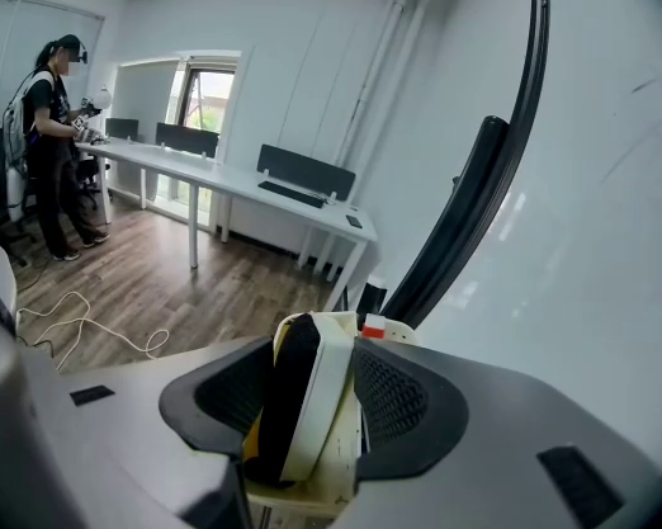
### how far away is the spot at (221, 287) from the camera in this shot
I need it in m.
1.311 meters, roughly.

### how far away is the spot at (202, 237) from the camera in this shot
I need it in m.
1.649 meters, roughly.

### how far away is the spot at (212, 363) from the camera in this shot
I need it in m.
0.063 meters, roughly.

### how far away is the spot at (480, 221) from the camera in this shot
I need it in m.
0.106 meters, roughly.

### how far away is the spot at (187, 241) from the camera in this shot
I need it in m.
1.519 meters, roughly.

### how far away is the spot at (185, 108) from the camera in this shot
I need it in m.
1.312 meters, roughly.

